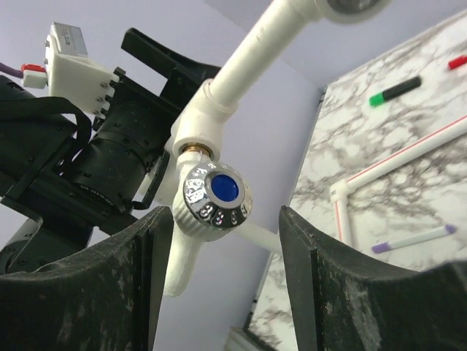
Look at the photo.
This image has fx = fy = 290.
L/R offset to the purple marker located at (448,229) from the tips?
30.0 centimetres right.
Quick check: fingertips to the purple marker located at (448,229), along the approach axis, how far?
Approximately 11.4 centimetres.
